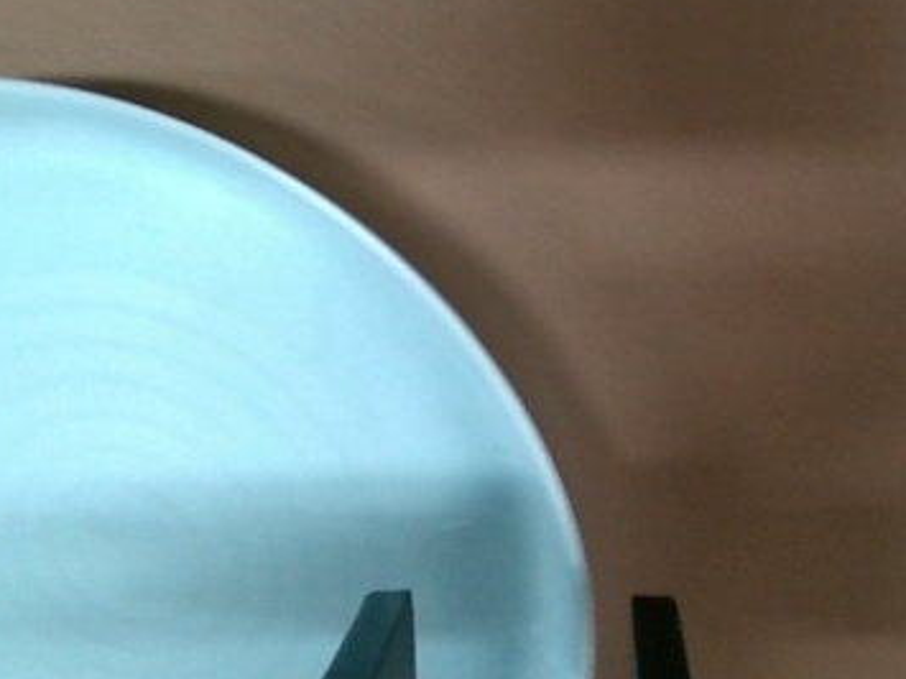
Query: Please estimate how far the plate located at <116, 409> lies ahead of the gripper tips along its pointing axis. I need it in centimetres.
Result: 1.7 cm
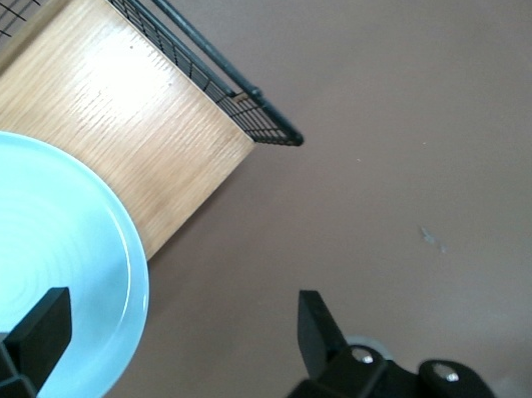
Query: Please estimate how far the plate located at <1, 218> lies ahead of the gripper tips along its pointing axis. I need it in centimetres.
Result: 7.4 cm
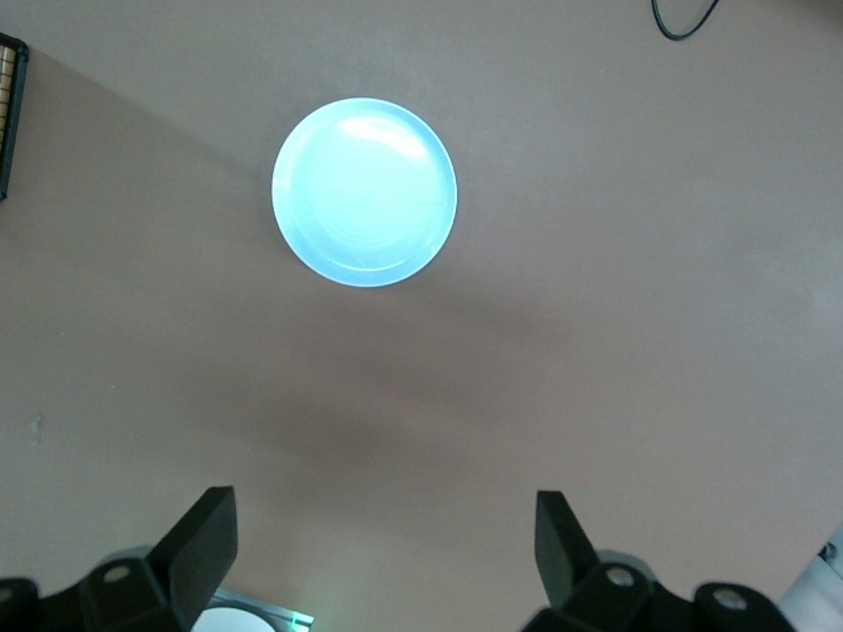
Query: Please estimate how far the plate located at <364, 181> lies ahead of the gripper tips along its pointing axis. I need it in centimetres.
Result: 37.7 cm
